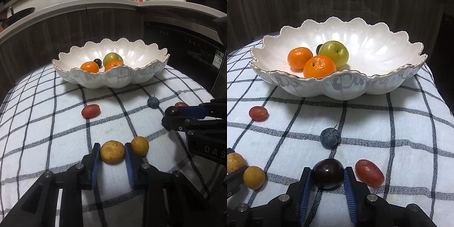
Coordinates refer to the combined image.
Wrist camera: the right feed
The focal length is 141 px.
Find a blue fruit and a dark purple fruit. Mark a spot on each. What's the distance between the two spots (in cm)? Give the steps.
Blue fruit: pixel (330, 137), depth ~ 14.1 cm
Dark purple fruit: pixel (327, 173), depth ~ 10.9 cm
Gap across the image ~ 2.8 cm
Depth gap = 14.1 - 10.9 = 3.2 cm
Distance = sqrt(gap across the image**2 + depth gap**2) = sqrt(2.8**2 + 3.2**2) = 4.3 cm
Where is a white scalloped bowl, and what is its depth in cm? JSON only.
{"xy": [337, 88], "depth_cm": 12.6}
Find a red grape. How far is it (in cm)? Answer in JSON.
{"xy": [259, 113], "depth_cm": 16.7}
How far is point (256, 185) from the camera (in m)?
0.116
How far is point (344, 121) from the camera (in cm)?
16.5
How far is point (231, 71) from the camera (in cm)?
27.0
